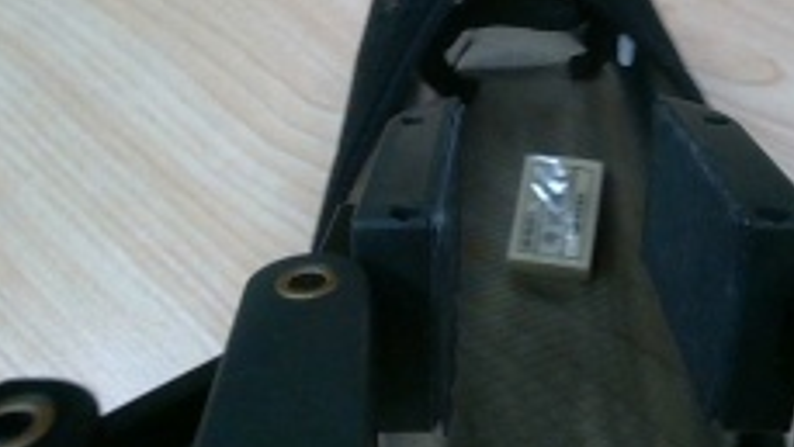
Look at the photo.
Operator: What's the overall length of the small white eraser at (556,216)?
(a) 14 cm (b) 3 cm (c) 7 cm
Robot: b
Operator: How much distance separates the camera from the small white eraser at (556,216)?
(a) 37 cm (b) 21 cm
Robot: b
Operator: Before the grasp: does the small white eraser at (556,216) fit within a 1 cm grip aperture?
(a) Yes (b) No
Robot: b
